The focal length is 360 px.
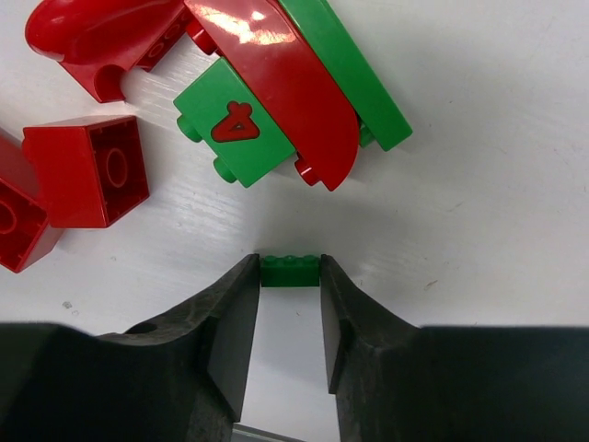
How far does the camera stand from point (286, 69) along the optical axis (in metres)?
0.093

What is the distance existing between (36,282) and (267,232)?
0.349ft

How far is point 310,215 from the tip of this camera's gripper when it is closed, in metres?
0.023

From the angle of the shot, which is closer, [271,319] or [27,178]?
[27,178]

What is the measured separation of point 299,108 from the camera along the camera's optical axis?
0.097 m

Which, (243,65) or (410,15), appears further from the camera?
(410,15)

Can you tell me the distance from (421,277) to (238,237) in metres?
0.077

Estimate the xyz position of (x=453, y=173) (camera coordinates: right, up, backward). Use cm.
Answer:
(5.6, 1.7, -13.4)

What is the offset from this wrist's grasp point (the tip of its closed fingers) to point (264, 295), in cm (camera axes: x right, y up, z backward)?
(-1.1, -1.4, -0.8)

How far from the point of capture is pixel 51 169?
10.7cm

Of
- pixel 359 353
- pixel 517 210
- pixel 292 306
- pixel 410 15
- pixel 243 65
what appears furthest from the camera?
pixel 292 306

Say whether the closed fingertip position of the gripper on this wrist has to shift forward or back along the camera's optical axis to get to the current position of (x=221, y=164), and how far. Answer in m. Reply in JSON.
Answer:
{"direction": "back", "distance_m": 0.042}

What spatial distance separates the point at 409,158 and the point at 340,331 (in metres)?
0.078

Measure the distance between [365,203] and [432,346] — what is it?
0.356ft

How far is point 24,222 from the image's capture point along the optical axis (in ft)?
0.407

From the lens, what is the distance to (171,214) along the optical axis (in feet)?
0.471

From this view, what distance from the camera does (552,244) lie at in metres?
0.143

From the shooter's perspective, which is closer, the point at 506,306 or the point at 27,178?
the point at 27,178

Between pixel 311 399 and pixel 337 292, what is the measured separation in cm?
10.4

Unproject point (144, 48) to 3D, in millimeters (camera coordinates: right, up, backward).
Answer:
(-47, 50, -106)

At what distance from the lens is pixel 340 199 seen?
139 millimetres

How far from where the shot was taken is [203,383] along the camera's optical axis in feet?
0.242

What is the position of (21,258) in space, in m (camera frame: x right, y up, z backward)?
(-0.100, -0.014, -0.127)

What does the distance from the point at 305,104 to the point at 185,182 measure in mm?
64

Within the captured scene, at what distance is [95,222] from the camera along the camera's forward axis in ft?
0.367

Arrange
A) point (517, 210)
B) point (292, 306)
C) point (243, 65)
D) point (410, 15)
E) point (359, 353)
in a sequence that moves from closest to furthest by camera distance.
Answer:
point (359, 353) < point (243, 65) < point (410, 15) < point (517, 210) < point (292, 306)

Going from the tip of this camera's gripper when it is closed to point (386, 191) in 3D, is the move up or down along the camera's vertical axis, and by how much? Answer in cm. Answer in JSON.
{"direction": "up", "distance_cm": 2.9}
